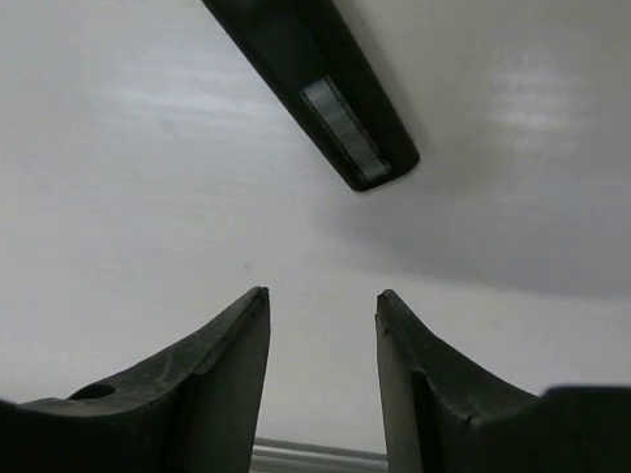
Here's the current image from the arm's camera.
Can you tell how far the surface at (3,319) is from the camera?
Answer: About 25.1 cm from the camera.
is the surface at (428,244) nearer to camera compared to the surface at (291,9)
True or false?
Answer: False
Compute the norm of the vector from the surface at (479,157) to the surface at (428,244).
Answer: It's about 3.8 cm.
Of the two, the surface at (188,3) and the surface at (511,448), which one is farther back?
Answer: The surface at (188,3), I'd say.
